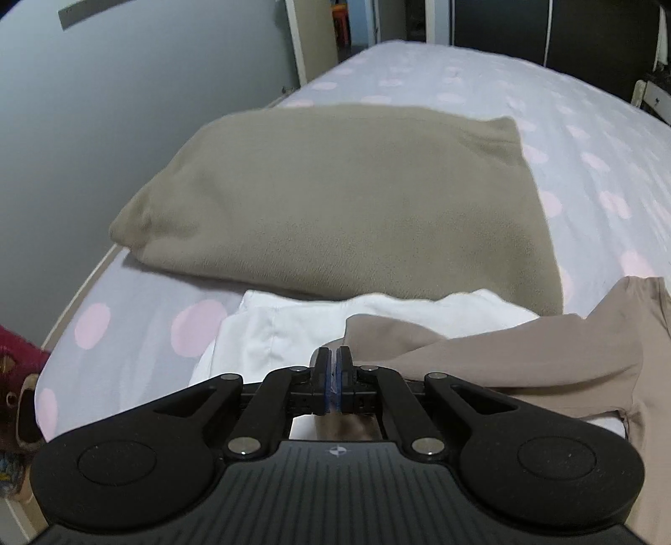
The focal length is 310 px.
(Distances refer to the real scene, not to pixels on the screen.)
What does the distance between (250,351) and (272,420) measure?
0.512 ft

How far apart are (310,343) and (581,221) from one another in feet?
1.324

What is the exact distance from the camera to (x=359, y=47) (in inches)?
106.36

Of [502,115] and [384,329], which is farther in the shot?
[502,115]

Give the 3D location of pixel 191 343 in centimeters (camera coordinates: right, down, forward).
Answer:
(-14.8, 6.2, 28.8)

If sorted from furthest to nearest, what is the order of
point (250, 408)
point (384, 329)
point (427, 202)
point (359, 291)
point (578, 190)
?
point (578, 190), point (427, 202), point (359, 291), point (384, 329), point (250, 408)

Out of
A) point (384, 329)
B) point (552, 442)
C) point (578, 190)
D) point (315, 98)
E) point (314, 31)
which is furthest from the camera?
point (314, 31)

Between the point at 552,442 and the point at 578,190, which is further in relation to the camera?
the point at 578,190

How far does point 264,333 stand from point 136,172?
49.35 inches

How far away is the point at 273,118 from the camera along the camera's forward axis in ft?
1.312

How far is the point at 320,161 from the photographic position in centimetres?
32.7

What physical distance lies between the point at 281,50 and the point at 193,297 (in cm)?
185.7

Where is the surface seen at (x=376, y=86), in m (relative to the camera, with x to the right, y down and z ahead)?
(0.096, -0.496, 0.688)

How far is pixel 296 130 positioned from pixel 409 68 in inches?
27.02

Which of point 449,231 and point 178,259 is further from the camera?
point 178,259

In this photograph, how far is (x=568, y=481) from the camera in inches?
1.57

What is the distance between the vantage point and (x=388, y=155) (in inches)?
12.53

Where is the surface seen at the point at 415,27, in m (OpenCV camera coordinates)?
(0.994, -3.300, 3.005)

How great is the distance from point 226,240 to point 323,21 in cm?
224.5

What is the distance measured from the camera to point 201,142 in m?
0.399

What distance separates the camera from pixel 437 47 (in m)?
1.045

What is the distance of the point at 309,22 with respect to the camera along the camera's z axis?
1461mm

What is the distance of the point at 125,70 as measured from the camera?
0.792 meters
